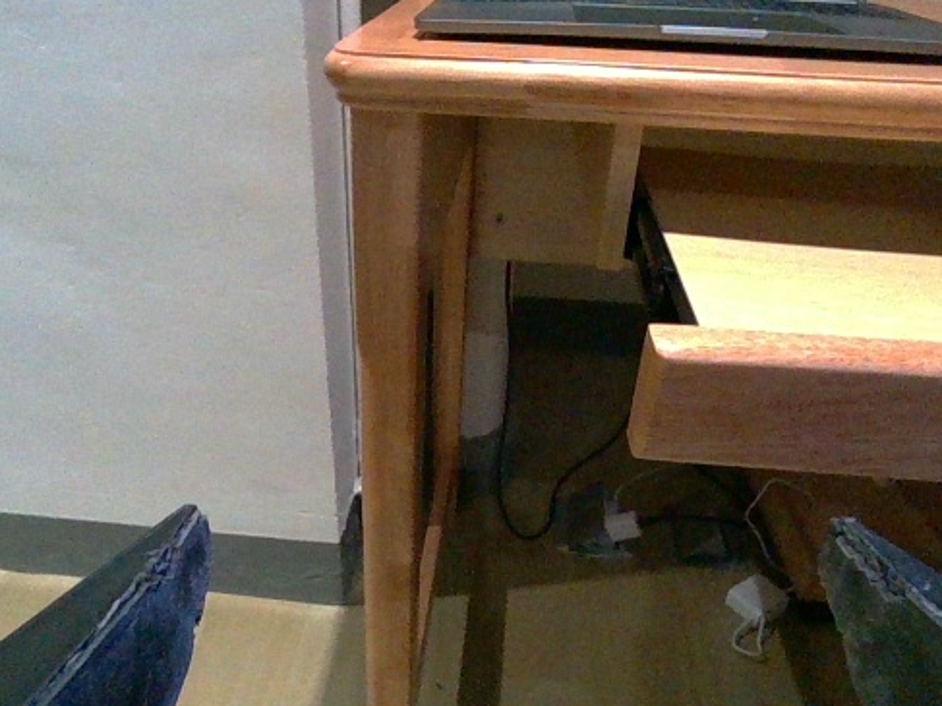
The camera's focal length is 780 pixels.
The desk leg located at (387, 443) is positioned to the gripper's left.
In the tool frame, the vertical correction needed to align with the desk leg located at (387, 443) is 216 millimeters down.
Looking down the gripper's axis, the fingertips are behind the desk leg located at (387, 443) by 332 millimeters.
